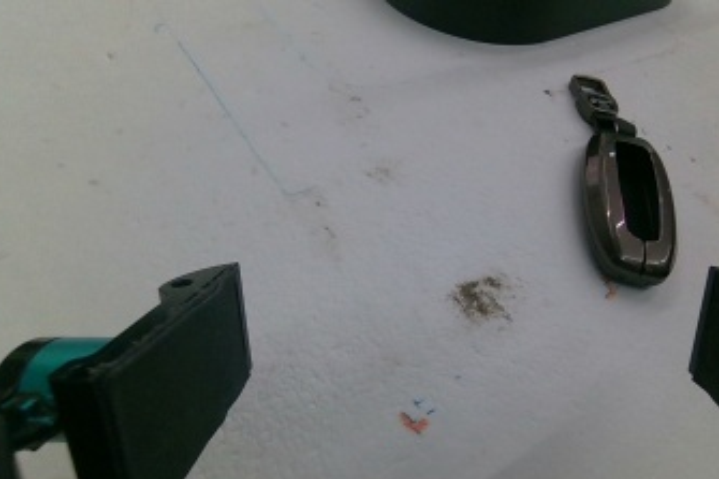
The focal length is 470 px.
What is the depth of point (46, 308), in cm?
14.7
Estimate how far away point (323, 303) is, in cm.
16.5
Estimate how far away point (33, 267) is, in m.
0.15
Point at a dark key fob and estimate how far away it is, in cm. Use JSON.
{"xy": [625, 192], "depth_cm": 20.6}
